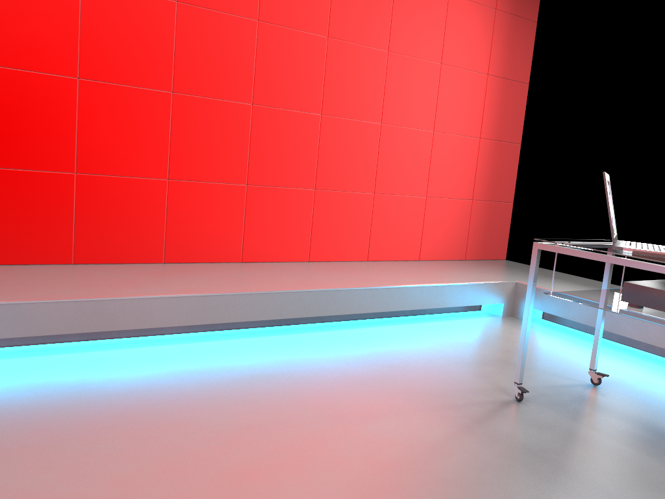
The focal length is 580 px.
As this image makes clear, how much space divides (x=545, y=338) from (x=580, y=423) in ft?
4.26

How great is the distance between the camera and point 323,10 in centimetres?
373

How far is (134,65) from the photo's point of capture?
3.18 m

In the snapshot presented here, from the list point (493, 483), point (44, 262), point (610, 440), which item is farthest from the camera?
point (44, 262)

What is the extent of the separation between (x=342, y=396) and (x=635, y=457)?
1.07 meters

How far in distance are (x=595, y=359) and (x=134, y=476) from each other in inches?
82.5

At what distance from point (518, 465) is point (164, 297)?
166 centimetres

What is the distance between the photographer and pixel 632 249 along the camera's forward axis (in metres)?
2.08

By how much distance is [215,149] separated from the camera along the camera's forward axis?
3502mm

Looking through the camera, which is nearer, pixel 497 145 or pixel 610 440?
pixel 610 440

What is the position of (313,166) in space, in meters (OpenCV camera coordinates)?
(-0.13, -0.56, 3.88)

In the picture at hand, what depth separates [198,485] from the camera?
159 centimetres

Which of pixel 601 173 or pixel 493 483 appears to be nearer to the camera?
pixel 493 483

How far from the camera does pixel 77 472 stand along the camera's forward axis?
5.25ft

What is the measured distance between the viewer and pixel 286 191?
12.5 feet

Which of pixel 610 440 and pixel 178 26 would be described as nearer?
pixel 610 440

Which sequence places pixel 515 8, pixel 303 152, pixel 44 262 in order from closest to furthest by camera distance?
pixel 44 262 → pixel 303 152 → pixel 515 8

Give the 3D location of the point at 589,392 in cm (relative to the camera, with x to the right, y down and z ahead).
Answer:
(117, 65, 262)

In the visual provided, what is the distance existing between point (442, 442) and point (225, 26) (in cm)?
265

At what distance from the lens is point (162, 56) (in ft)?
10.7

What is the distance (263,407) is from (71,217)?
1713 millimetres

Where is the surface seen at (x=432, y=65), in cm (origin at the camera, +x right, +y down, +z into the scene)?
(74, -137, 427)

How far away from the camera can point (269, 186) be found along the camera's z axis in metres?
3.73
